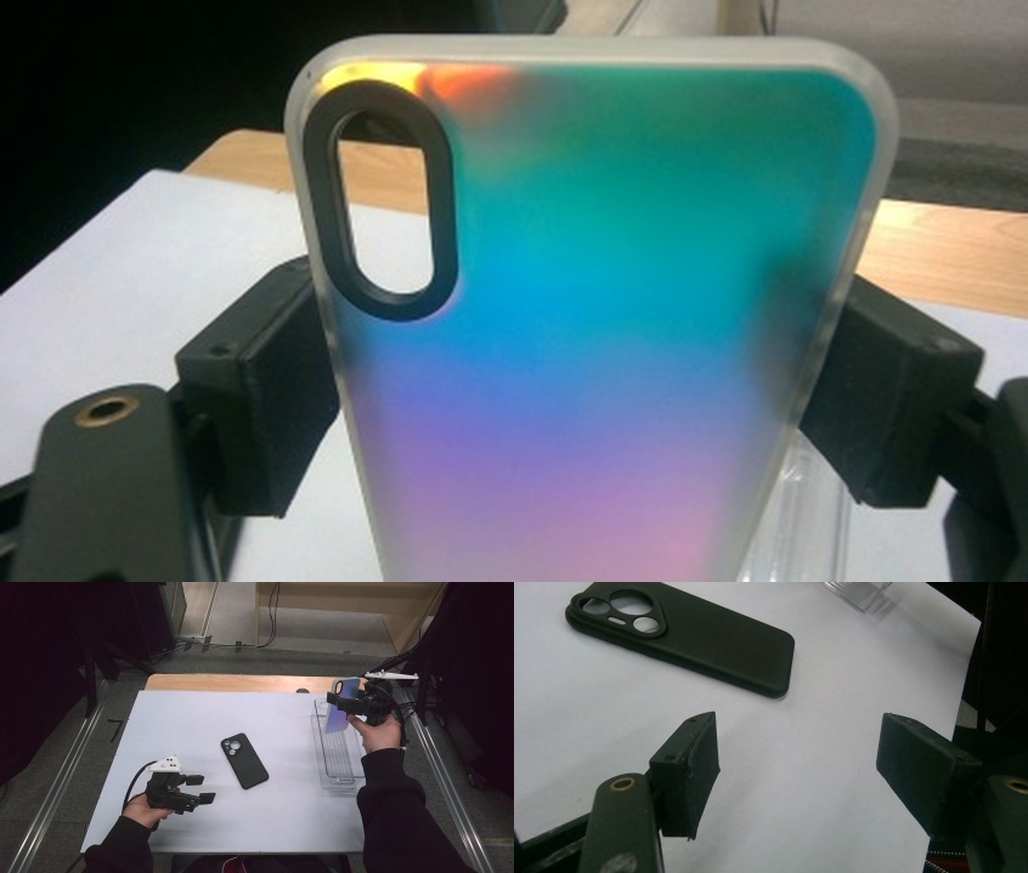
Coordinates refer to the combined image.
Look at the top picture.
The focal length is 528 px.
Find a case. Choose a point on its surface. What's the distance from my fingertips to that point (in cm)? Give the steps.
Where the fingertips would meet: pixel (554, 331), depth ≈ 11.2 cm
Case: pixel (607, 328), depth ≈ 7.6 cm
Ahead = object depth − fingertip depth = 7.6 − 11.2 = -3.6 cm
Right of the fingertips ≈ 0.5 cm
Down from the fingertips ≈ -0.3 cm
Distance = √(ahead² + right² + down²) = √((-3.6)² + 0.5² + (-0.3)²) = 3.6 cm
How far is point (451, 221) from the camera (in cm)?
6.9
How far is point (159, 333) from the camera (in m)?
0.406
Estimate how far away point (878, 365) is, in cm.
7.3
